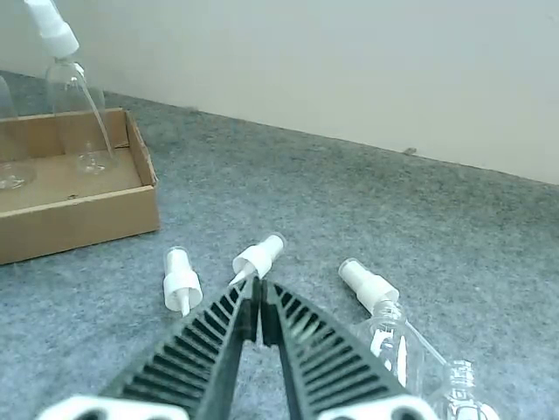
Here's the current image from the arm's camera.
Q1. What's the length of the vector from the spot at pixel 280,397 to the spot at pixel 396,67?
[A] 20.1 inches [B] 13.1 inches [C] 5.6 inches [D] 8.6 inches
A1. [B]

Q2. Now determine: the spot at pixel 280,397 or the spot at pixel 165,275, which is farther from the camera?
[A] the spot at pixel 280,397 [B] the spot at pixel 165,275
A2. [B]

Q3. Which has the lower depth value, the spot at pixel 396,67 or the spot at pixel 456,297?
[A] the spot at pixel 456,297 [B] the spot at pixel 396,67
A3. [A]

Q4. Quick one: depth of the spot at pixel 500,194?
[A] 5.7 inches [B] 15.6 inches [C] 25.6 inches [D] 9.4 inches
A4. [B]

